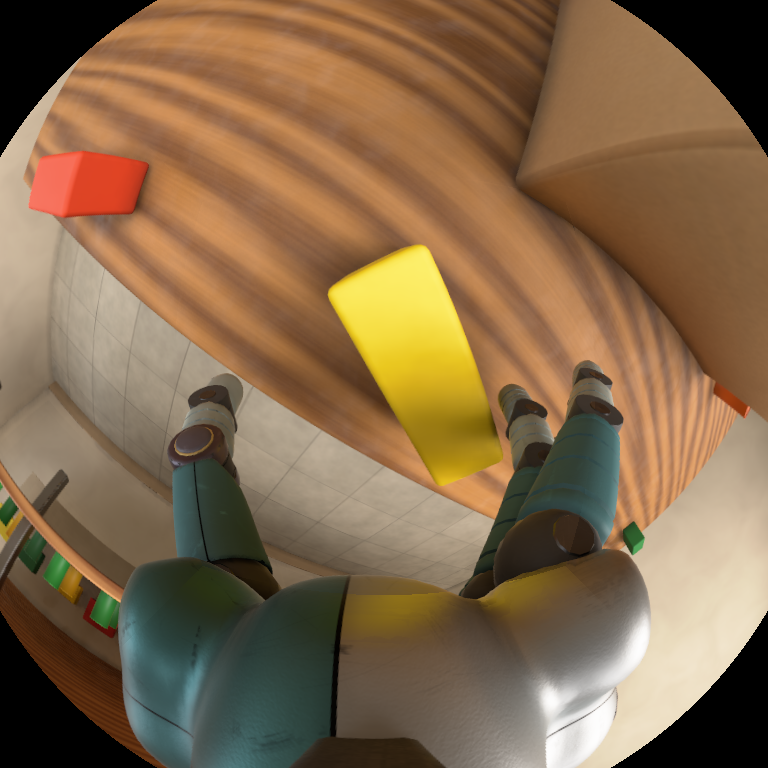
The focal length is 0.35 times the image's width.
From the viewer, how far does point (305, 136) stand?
0.492 ft

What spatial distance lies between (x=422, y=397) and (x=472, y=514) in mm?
1674

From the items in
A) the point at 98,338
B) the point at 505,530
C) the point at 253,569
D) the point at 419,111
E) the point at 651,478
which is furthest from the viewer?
the point at 98,338

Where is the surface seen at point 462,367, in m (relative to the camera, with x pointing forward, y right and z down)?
(0.153, 0.046, -0.010)

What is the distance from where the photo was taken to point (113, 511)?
3.209ft

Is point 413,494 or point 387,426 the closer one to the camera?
point 387,426

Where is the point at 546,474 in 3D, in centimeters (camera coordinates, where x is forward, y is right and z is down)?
(7.2, 5.2, 2.9)

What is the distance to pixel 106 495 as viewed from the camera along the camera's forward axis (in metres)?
1.000

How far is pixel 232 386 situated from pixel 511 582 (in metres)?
0.203

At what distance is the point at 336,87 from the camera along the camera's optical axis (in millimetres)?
126

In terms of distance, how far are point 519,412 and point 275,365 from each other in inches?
8.49

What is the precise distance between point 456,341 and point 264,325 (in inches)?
6.85

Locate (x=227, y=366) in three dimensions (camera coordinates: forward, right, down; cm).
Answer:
(24.5, -16.1, -1.8)

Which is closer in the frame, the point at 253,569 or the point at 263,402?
the point at 253,569

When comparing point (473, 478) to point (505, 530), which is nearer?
point (505, 530)

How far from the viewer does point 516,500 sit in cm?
10.1

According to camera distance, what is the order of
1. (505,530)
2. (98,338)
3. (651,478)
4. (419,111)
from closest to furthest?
(505,530)
(419,111)
(651,478)
(98,338)

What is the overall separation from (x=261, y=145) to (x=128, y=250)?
18.8 cm

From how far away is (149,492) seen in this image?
51.14 inches

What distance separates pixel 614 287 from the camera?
0.210 metres

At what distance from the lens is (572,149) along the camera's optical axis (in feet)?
0.299

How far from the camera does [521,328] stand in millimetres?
234

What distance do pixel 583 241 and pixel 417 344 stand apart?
0.223 meters
